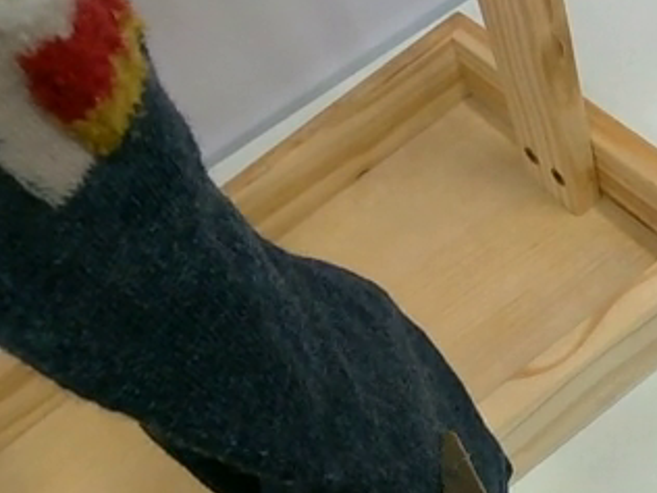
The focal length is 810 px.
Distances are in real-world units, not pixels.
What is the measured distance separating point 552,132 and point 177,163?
348 mm

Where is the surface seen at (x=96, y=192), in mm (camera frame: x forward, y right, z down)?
(66, -18, -4)

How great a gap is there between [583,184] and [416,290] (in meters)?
0.105

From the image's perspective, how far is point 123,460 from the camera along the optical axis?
460 mm

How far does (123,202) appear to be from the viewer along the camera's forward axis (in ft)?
0.225

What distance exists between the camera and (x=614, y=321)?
335mm

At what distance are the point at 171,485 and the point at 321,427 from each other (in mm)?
372

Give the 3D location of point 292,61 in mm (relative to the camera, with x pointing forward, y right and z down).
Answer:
(610, -24, -131)

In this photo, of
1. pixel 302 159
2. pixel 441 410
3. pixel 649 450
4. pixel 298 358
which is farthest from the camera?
pixel 302 159

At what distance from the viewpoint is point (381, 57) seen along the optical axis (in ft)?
1.927

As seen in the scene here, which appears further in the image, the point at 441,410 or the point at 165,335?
the point at 441,410

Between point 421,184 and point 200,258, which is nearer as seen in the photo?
point 200,258

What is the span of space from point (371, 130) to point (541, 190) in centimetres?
11.1

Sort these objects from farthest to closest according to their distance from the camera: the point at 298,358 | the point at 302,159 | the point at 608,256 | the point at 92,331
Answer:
the point at 302,159 > the point at 608,256 > the point at 298,358 > the point at 92,331

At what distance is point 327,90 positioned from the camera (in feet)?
2.074

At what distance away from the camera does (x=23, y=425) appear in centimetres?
50.1

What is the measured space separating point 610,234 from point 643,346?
0.086m

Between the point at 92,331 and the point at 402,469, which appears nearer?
the point at 92,331

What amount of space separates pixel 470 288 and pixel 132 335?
1.227ft

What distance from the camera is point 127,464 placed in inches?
17.96

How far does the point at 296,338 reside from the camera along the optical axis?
0.093 meters

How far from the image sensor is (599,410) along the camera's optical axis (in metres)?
0.361

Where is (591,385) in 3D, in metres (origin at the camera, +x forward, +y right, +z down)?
(0.344, 0.116, 0.061)
